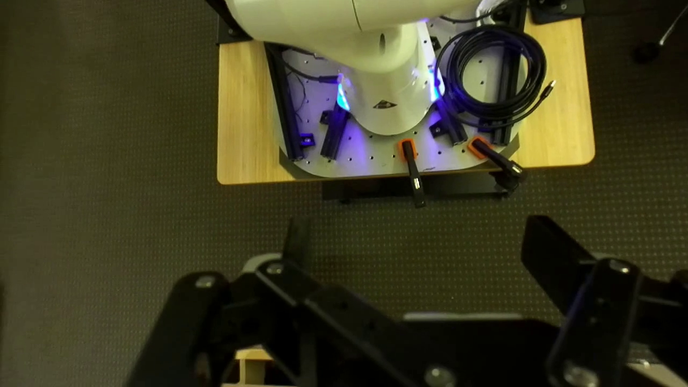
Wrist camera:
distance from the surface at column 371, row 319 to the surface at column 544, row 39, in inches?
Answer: approx. 30.0 inches
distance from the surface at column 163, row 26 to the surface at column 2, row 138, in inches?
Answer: approx. 39.3 inches
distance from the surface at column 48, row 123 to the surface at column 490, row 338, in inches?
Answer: approx. 92.9 inches
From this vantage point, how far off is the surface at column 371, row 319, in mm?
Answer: approx. 87 millimeters
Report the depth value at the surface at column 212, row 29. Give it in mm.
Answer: approx. 1763 millimeters
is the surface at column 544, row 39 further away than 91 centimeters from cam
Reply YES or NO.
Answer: NO
